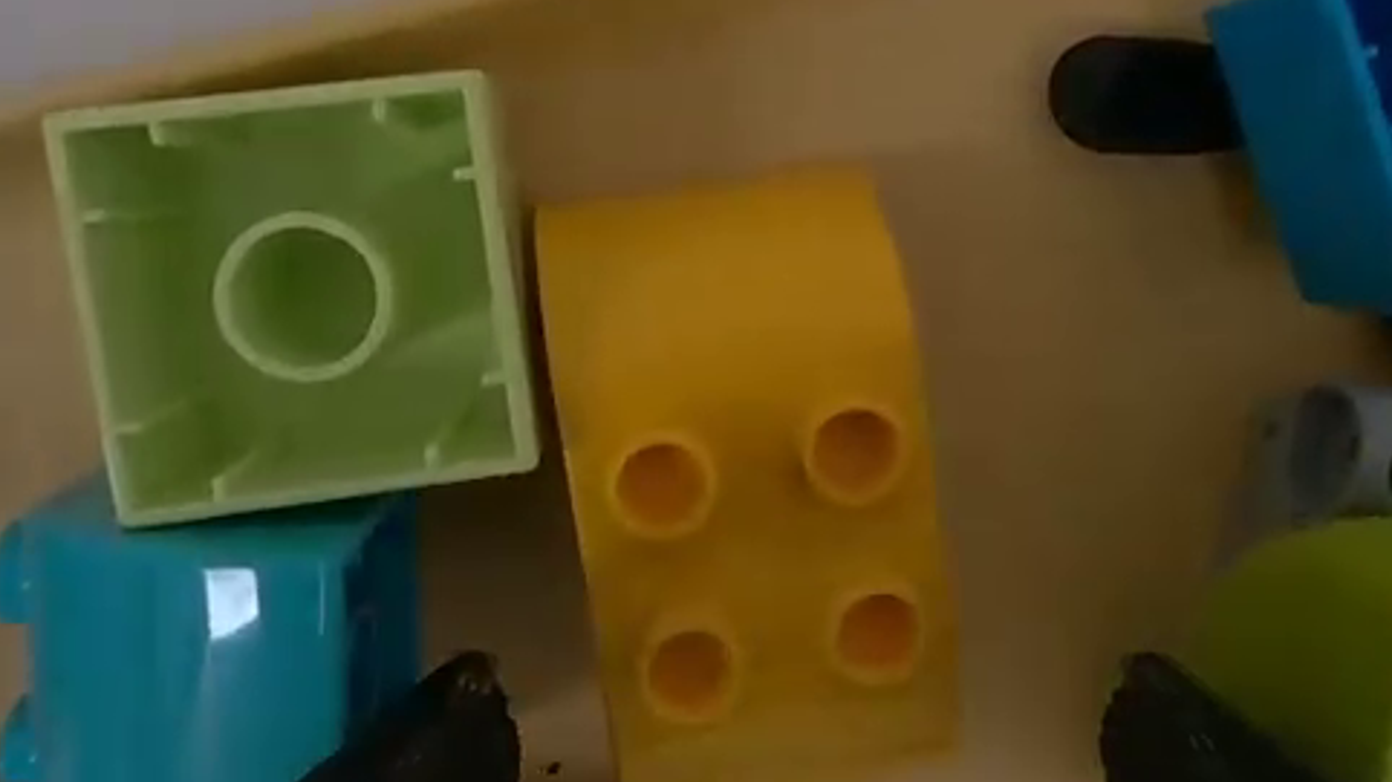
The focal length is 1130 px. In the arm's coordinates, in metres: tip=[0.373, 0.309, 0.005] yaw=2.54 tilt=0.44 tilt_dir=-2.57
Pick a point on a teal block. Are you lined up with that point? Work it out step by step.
Teal block: at (212, 679)
Where the gripper would land: (793, 695)
Offset right in the picture: about -0.047 m
Offset up in the picture: about 0.007 m
Picture right, in the arm's axes = (cos(yaw), sin(yaw)) = (cos(2.54), sin(2.54)) = (-0.824, 0.566)
Picture up, in the arm's axes = (-sin(yaw), cos(yaw)) = (-0.566, -0.824)
Move = offset right * picture right + offset up * picture up = -0.047 * (-0.824, 0.566) + 0.007 * (-0.566, -0.824) = (0.035, -0.032) m
Target = tip + move = (0.373, 0.309) + (0.035, -0.032) = (0.408, 0.277) m
Length of the move = sqrt(0.035^2 + (-0.032)^2) = 0.047 m
Lined up (within 0.02 m)? 0.047 >= 0.02, so no
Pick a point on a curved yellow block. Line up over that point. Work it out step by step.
Curved yellow block: at (769, 538)
Where the gripper would land: (793, 695)
Offset right in the picture: about -0.002 m
Offset up in the picture: about 0.014 m
Picture right, in the arm's axes = (cos(yaw), sin(yaw)) = (cos(2.54), sin(2.54)) = (-0.824, 0.566)
Picture up, in the arm's axes = (-sin(yaw), cos(yaw)) = (-0.566, -0.824)
Move = offset right * picture right + offset up * picture up = -0.002 * (-0.824, 0.566) + 0.014 * (-0.566, -0.824) = (-0.006, -0.013) m
Target = tip + move = (0.373, 0.309) + (-0.006, -0.013) = (0.367, 0.296) m
Length of the move = sqrt((-0.006)^2 + (-0.013)^2) = 0.014 m
Lined up to begin with (within 0.02 m)? 0.014 < 0.02, so yes
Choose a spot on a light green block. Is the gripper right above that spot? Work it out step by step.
Light green block: at (298, 304)
Where the gripper would land: (793, 695)
Offset right in the picture: about -0.042 m
Offset up in the picture: about 0.036 m
Picture right, in the arm's axes = (cos(yaw), sin(yaw)) = (cos(2.54), sin(2.54)) = (-0.824, 0.566)
Picture up, in the arm's axes = (-sin(yaw), cos(yaw)) = (-0.566, -0.824)
Move = offset right * picture right + offset up * picture up = -0.042 * (-0.824, 0.566) + 0.036 * (-0.566, -0.824) = (0.014, -0.053) m
Target = tip + move = (0.373, 0.309) + (0.014, -0.053) = (0.387, 0.256) m
Length of the move = sqrt(0.014^2 + (-0.053)^2) = 0.055 m
Lined up (within 0.02 m)? 0.055 >= 0.02, so no
